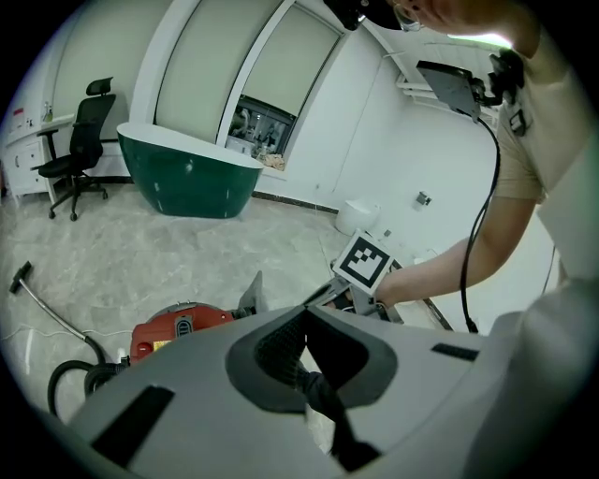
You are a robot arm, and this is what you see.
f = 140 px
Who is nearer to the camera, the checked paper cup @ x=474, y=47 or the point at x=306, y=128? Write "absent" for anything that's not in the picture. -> absent
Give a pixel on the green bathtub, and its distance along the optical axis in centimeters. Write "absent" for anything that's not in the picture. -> x=193, y=182, 82 centimetres
